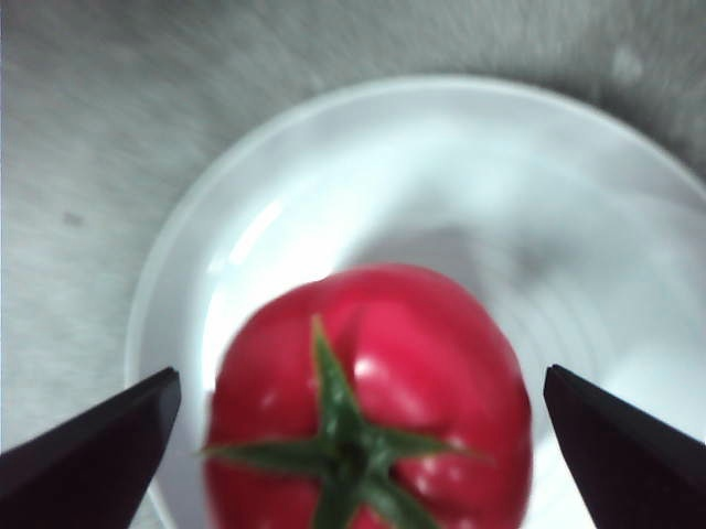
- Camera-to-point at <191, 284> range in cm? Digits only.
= 16.1
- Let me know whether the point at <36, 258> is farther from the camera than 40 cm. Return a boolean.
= False
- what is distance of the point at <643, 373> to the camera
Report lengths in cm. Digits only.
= 13.7
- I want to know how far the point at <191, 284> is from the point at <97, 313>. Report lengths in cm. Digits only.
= 5.3
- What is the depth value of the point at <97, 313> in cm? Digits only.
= 18.8
